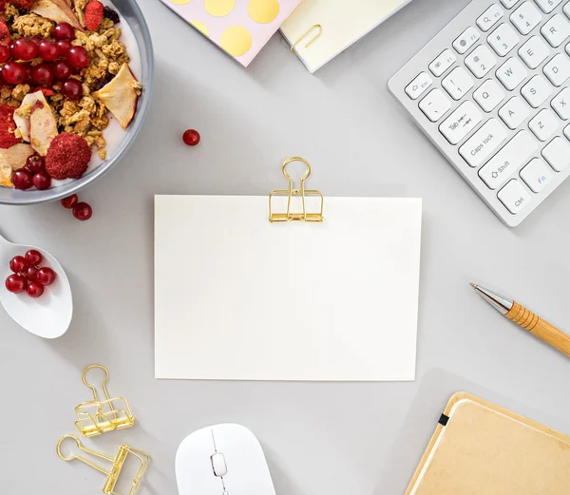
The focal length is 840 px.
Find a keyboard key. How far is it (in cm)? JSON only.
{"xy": [508, 160], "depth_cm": 46.5}
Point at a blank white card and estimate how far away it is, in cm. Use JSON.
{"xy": [286, 289], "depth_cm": 47.4}
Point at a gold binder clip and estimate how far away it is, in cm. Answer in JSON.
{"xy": [102, 410], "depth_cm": 48.2}
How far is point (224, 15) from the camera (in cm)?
45.9
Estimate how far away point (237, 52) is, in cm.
46.0
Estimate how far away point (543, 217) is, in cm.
47.9
